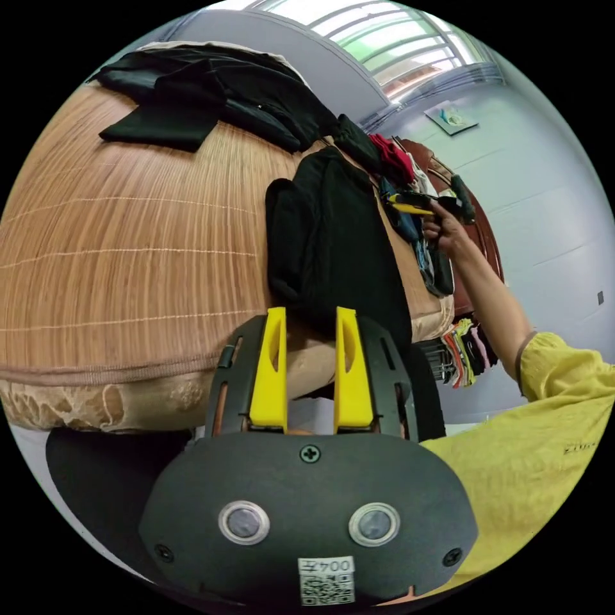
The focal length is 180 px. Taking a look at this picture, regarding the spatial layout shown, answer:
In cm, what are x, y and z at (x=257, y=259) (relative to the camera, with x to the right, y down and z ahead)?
(-7.6, -8.0, 25.5)

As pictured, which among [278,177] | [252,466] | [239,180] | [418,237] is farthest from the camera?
[418,237]

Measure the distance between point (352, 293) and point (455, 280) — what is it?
5.290 ft

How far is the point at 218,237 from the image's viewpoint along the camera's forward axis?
22.1 cm

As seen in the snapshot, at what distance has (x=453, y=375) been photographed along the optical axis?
3.833 ft

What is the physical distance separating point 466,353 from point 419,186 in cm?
140.0

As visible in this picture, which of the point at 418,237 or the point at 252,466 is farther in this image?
the point at 418,237

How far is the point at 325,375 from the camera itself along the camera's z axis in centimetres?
32.2

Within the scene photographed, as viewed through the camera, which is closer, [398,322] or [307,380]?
[307,380]

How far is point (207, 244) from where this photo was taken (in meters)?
0.209

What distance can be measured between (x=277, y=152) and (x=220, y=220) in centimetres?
35.1

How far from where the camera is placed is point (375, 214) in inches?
21.72

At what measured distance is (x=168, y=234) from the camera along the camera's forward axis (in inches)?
6.91

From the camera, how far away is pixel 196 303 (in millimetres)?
185

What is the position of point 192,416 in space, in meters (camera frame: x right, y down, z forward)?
(-0.132, 0.115, 0.159)

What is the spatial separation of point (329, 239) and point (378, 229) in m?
0.293

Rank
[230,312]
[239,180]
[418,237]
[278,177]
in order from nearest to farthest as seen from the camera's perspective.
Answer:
[230,312], [239,180], [278,177], [418,237]

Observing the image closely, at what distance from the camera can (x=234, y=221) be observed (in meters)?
0.245

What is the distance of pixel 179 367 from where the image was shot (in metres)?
0.156

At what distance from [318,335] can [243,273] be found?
155 millimetres

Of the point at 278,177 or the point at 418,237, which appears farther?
the point at 418,237

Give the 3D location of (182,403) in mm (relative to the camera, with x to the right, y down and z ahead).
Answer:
(-135, 96, 150)

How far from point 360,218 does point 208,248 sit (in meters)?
0.421
